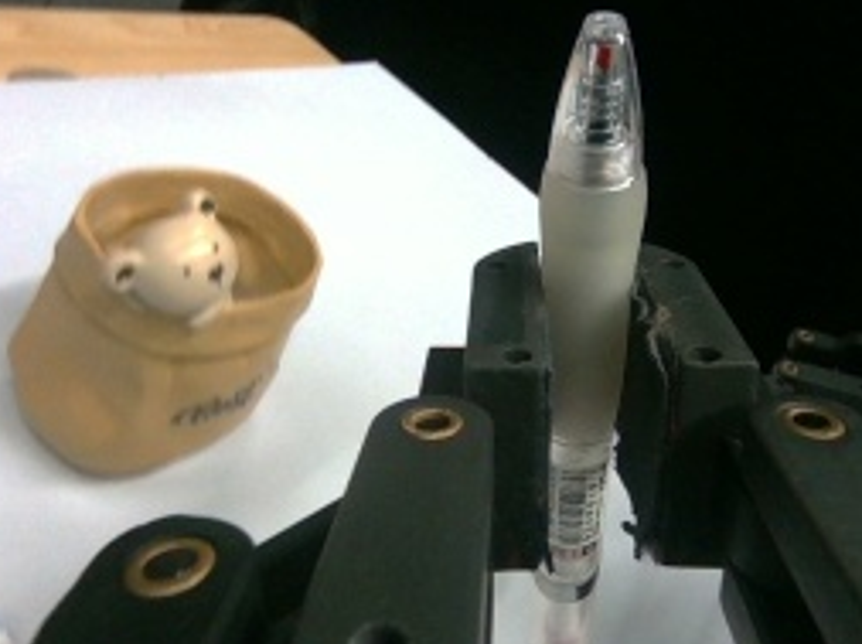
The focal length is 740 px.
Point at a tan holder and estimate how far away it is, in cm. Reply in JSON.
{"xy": [137, 386], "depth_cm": 21.8}
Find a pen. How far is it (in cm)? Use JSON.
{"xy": [594, 182], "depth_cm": 8.5}
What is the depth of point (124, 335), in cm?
20.9
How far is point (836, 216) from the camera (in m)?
1.046
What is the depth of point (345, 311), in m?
0.360
